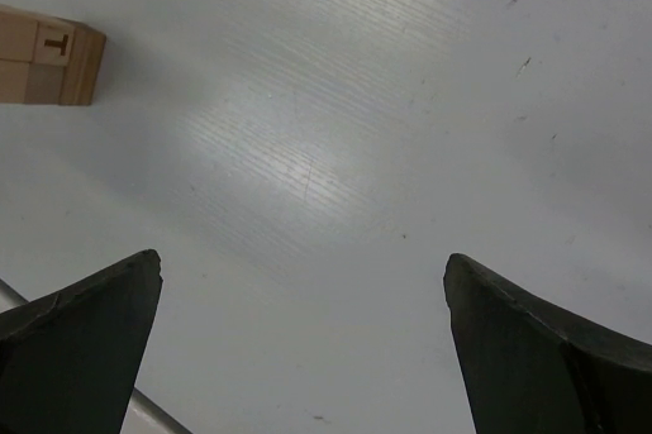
Prompt: Which half of the photo would a careless crop have to discard to lose the plain cube at <14, 29>, right or left?
a. left
b. right
Response: a. left

Prompt: Which half of the picture (left or right) would you mask so that the plain cube at <14, 29> disappears?
a. right
b. left
Response: b. left

